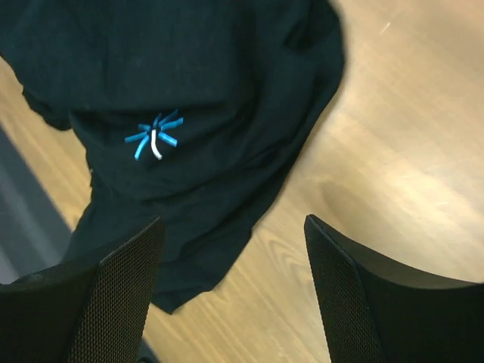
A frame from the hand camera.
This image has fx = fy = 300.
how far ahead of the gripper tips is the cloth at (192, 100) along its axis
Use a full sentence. Ignoring sideways offset, the cloth at (192, 100) is ahead of the fingertips along the tool axis by 11.2cm.
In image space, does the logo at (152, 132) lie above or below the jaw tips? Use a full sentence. The logo at (152, 132) appears above the jaw tips in the photo.
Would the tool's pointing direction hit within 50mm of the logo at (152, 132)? No
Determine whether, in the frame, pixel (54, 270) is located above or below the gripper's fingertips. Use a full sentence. Pixel (54, 270) appears below the gripper's fingertips in the frame.
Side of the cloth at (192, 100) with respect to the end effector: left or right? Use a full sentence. In this image, the cloth at (192, 100) sits on the gripper's left.
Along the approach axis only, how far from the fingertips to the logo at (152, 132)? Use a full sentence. Ignoring sideways offset, the logo at (152, 132) is ahead of the fingertips along the tool axis by 10.5cm.
